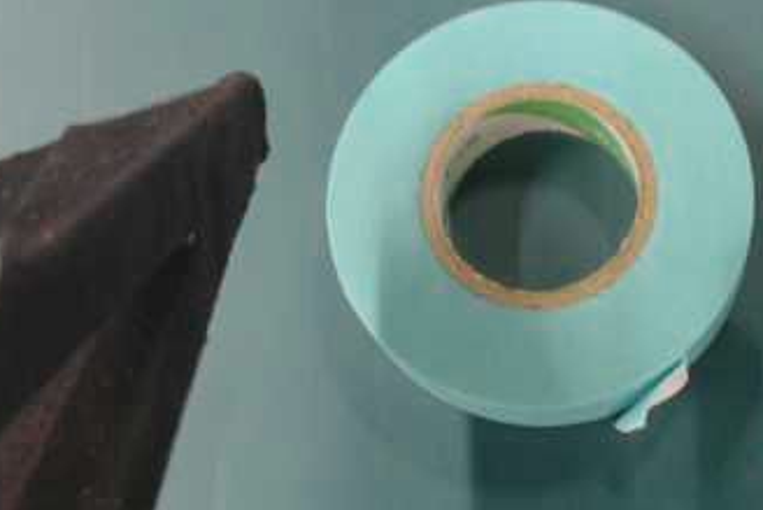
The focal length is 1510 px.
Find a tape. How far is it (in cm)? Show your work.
Location: (592, 348)
Endpoints: (328, 182), (748, 242)
Apparent span = √((748 - 328)² + (242 - 182)²) = 424 px
Actual span ≈ 5.2 cm
Distance = focal length · actual span / apparent span = 1510 · 5.2 / 424 = 18.5 cm
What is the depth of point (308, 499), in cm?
18.7
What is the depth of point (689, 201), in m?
0.185
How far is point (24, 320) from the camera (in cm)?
9.5
